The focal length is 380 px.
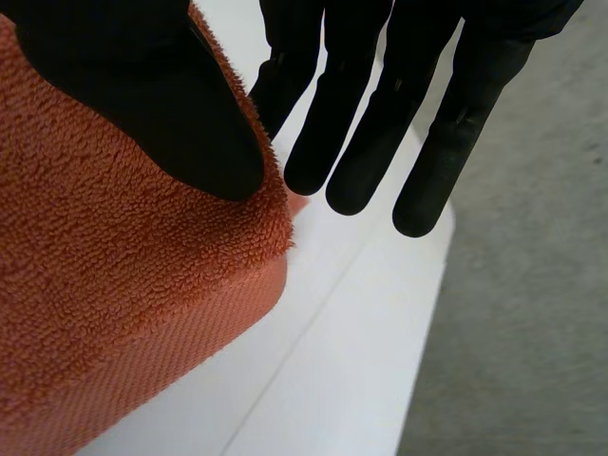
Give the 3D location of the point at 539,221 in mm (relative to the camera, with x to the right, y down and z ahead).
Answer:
(383, -5, 597)

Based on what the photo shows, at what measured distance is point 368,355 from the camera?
297 millimetres

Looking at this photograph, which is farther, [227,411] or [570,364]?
[570,364]

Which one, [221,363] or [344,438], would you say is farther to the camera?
[344,438]

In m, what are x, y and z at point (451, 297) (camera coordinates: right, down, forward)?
(0.294, 0.142, 0.727)

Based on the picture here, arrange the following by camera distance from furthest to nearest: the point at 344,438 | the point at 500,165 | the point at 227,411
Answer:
the point at 500,165
the point at 344,438
the point at 227,411

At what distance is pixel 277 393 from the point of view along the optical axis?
0.22 m

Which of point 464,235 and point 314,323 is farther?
point 464,235

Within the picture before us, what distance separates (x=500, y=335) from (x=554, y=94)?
442mm

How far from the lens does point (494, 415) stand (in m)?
0.80

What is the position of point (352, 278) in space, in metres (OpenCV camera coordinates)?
(0.044, 0.045, 0.316)

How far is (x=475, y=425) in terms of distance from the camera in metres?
0.84

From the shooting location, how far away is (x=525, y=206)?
596 millimetres

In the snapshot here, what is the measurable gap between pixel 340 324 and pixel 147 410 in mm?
156

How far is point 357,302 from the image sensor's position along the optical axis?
310mm

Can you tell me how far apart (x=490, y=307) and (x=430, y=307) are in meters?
0.35

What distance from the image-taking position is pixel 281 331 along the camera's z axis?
23.4 centimetres

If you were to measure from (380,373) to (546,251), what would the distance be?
1.525 feet

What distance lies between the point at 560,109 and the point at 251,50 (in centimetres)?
45.8

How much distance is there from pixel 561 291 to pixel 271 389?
2.025 ft

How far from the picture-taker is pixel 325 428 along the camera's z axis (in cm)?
23.6

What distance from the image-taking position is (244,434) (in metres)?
0.19

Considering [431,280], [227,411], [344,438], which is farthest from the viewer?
[431,280]
